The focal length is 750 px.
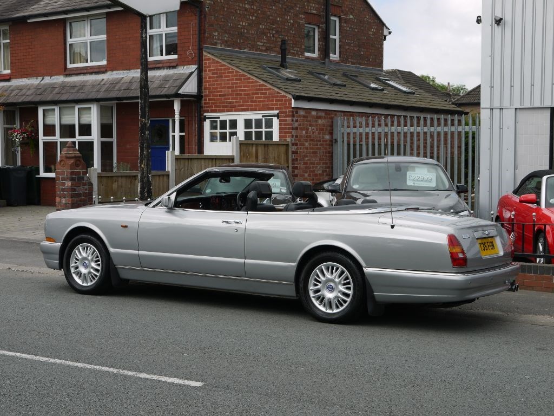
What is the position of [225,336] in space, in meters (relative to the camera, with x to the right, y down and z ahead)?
(-0.45, 1.13, 6.61)

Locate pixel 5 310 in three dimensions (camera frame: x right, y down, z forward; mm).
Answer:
(-2797, 1049, 7691)

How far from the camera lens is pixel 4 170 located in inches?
851

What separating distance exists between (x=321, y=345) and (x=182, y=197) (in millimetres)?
3002

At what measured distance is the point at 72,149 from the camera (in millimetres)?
14352

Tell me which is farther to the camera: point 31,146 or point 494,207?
point 31,146

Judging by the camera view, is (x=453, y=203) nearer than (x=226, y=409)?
No

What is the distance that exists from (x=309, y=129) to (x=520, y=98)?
613 cm

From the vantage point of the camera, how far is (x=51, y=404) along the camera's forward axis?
4.70 metres

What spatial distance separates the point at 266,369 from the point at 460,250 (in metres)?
2.19

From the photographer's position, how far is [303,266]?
7324mm

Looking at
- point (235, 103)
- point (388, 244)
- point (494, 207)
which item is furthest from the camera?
point (235, 103)

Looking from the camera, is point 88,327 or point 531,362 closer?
point 531,362

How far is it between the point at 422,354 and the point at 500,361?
603 mm

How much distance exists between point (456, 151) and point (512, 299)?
7.50 m

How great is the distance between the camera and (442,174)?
11.8 m

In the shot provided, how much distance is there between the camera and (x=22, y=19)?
74.2 feet

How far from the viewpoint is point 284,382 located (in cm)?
518

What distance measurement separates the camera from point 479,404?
4.74m

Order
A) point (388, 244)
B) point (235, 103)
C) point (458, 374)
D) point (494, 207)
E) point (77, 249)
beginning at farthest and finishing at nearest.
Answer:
point (235, 103)
point (494, 207)
point (77, 249)
point (388, 244)
point (458, 374)

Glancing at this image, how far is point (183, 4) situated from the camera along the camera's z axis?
64.9 feet

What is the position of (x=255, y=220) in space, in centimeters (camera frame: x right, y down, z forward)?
(-22, 12, 762)

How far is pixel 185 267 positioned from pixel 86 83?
14925 mm
